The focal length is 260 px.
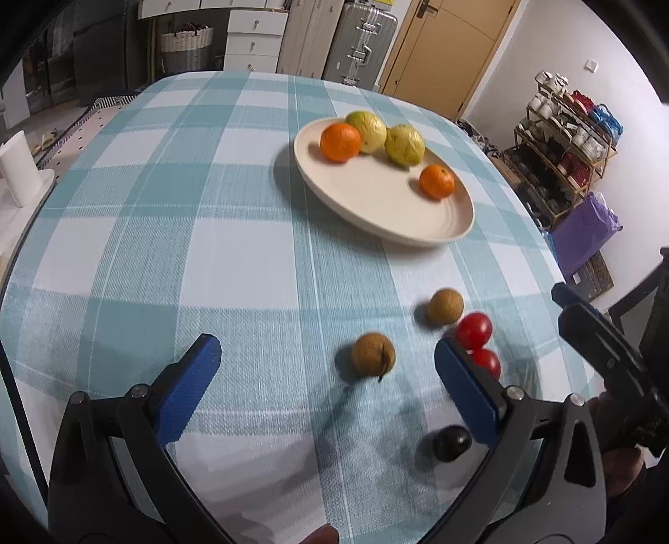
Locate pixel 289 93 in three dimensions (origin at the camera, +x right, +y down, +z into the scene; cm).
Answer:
(-6.5, -28.3, 36.3)

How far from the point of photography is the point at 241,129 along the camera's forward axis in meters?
0.264

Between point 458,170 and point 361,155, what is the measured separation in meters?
0.183

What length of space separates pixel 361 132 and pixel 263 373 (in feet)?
0.797

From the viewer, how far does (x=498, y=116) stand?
1.639 m

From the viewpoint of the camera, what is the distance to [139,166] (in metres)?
0.196

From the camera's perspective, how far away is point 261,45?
1100 millimetres

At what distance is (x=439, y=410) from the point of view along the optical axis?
142 mm

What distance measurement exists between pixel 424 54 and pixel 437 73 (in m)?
0.236

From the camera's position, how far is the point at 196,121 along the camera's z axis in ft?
0.847

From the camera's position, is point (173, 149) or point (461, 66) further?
point (461, 66)

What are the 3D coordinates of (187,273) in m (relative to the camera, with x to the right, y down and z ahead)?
(-0.094, 0.008, 0.154)

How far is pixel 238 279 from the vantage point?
162 millimetres

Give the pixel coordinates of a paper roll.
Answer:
[17,172]

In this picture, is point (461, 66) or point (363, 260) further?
point (461, 66)

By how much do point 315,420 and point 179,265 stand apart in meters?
0.131

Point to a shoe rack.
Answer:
[565, 147]

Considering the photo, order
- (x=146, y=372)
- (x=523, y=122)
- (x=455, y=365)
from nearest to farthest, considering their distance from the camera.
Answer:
(x=455, y=365)
(x=146, y=372)
(x=523, y=122)

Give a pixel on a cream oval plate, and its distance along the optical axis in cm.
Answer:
(389, 209), 23.5 cm

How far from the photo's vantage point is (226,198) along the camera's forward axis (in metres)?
0.198
